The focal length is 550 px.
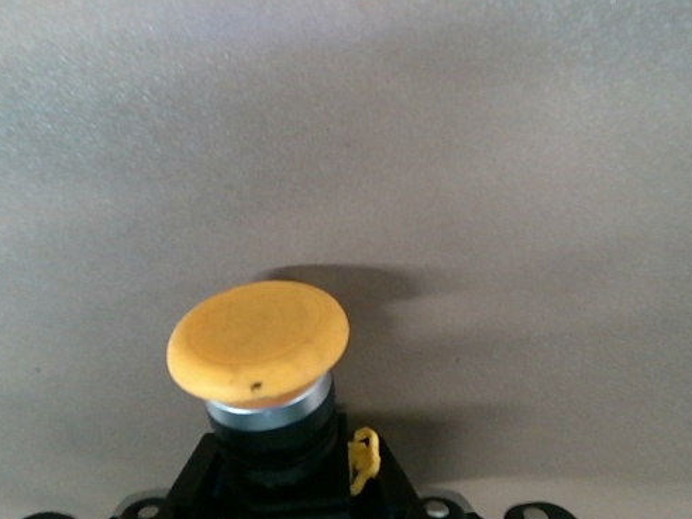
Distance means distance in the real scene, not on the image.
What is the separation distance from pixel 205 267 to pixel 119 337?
0.119 feet

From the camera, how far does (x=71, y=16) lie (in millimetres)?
120

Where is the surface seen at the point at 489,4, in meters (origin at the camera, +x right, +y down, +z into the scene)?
(0.029, -0.051, 0.109)

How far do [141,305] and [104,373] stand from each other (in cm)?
2.8

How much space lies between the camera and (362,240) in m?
0.131

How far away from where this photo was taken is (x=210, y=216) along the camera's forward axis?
134 mm

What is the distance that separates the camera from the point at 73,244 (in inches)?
5.59

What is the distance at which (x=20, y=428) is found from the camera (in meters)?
0.170

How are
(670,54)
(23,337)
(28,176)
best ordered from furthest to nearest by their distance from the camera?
(23,337) → (28,176) → (670,54)

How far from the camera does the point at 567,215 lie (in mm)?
123

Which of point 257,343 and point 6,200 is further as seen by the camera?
point 6,200

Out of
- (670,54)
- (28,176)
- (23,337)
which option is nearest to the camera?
(670,54)

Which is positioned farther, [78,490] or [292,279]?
[78,490]

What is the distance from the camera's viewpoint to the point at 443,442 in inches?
5.91

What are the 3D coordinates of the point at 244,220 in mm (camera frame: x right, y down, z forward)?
(-25, -9, 133)

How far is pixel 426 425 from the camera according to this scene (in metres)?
0.149

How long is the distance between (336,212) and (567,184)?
0.170 feet

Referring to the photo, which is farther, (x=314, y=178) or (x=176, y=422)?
(x=176, y=422)

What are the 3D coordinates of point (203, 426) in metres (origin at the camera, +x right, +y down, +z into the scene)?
(-0.042, 0.049, 0.160)

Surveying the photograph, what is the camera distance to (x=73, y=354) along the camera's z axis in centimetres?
15.6

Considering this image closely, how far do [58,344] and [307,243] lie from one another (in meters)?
0.083

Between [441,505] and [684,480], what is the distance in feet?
0.244

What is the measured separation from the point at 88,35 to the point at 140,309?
2.73 inches
